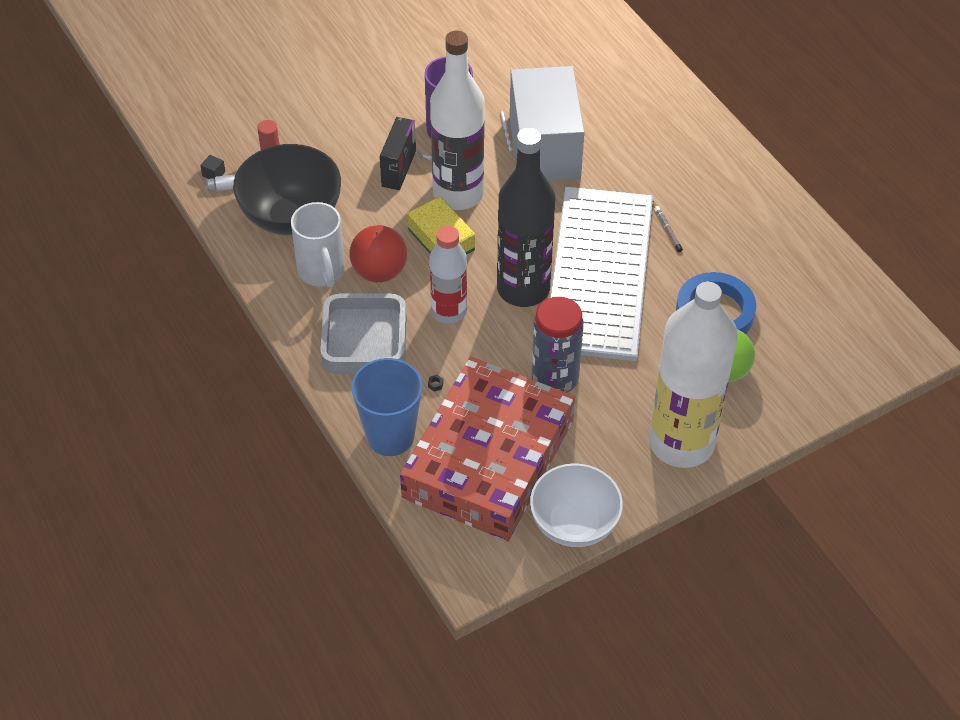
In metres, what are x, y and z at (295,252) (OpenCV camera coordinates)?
(-0.259, -0.151, 2.325)

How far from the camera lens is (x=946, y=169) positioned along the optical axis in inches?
141.47

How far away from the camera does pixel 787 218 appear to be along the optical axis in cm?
243.1

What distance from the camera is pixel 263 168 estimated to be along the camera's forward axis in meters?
2.434

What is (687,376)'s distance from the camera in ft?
6.600

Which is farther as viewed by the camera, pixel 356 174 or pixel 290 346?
pixel 356 174

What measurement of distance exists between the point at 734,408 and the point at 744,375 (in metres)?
0.046

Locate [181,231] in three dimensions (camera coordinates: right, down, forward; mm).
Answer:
(-628, -270, 3480)

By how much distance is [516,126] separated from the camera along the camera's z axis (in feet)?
8.001

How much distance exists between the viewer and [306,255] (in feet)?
7.550

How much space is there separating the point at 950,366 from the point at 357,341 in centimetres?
81.5

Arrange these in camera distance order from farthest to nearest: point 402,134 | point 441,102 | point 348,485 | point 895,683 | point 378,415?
point 348,485 → point 895,683 → point 402,134 → point 441,102 → point 378,415

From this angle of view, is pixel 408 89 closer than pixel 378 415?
No

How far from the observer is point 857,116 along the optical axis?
12.106 feet

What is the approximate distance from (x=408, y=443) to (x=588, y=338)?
0.299 meters

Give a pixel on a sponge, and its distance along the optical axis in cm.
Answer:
(435, 218), 237.9 cm

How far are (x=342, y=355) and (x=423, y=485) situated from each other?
0.901 feet

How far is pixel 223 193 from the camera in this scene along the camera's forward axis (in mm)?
2457

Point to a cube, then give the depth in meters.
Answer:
[212, 167], 2.455 meters
